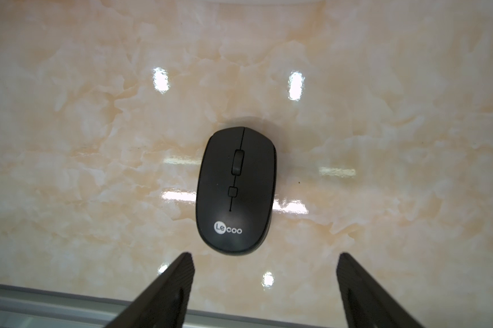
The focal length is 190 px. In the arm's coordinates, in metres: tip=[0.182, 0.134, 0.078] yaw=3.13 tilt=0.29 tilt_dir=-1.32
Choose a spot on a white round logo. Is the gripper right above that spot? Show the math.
White round logo: pixel (221, 228)
Where the gripper would land: (271, 222)
Offset right in the picture ≈ -0.036 m
Offset up in the picture ≈ -0.003 m
Picture right, in the arm's axes = (cos(yaw), sin(yaw)) = (cos(3.13), sin(3.13)) = (-1.000, 0.012)
Picture up, in the arm's axes = (-sin(yaw), cos(yaw)) = (-0.012, -1.000)
Move = offset right * picture right + offset up * picture up = -0.036 * (-1.000, 0.012) + (-0.003) * (-0.012, -1.000) = (0.036, 0.003) m
New position = tip + move = (0.182, 0.134) + (0.036, 0.003) = (0.218, 0.137) m
Length of the move = sqrt(0.036^2 + 0.003^2) = 0.036 m
Lined up (within 0.02 m)? 0.036 >= 0.02, so no
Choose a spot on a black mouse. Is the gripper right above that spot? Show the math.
Black mouse: pixel (236, 184)
Where the gripper would land: (271, 222)
Offset right in the picture ≈ -0.024 m
Offset up in the picture ≈ 0.026 m
Picture right, in the arm's axes = (cos(yaw), sin(yaw)) = (cos(3.13), sin(3.13)) = (-1.000, 0.012)
Picture up, in the arm's axes = (-sin(yaw), cos(yaw)) = (-0.012, -1.000)
Move = offset right * picture right + offset up * picture up = -0.024 * (-1.000, 0.012) + 0.026 * (-0.012, -1.000) = (0.024, -0.026) m
New position = tip + move = (0.182, 0.134) + (0.024, -0.026) = (0.206, 0.108) m
Length of the move = sqrt(0.024^2 + (-0.026)^2) = 0.035 m
Lined up (within 0.02 m)? 0.035 >= 0.02, so no
